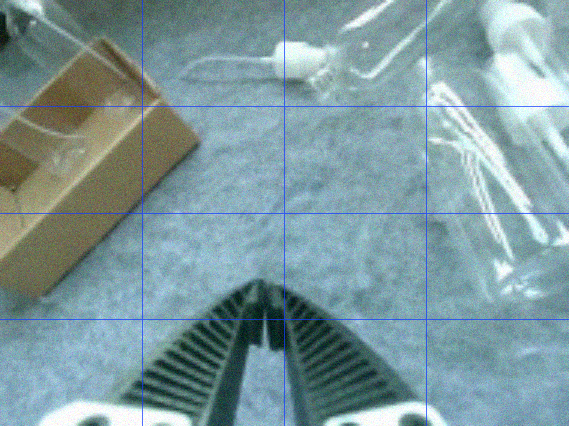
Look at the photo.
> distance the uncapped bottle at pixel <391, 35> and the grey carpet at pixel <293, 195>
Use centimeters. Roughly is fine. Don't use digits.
Eleven centimetres.
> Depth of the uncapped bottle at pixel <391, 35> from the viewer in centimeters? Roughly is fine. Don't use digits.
Twenty-four centimetres.
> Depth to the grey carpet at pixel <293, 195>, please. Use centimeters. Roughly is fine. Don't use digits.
Twenty-two centimetres.
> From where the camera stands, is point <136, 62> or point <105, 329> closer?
Point <105, 329>.
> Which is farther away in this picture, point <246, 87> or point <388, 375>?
Point <246, 87>.
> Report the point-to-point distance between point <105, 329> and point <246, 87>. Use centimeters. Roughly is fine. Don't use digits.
Eighteen centimetres.
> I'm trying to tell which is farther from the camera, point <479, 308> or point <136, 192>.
Point <136, 192>.
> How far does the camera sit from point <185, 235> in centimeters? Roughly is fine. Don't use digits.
Twenty-four centimetres.
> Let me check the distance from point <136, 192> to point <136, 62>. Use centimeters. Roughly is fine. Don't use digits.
Seventeen centimetres.
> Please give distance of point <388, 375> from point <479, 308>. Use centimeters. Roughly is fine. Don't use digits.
Eight centimetres.
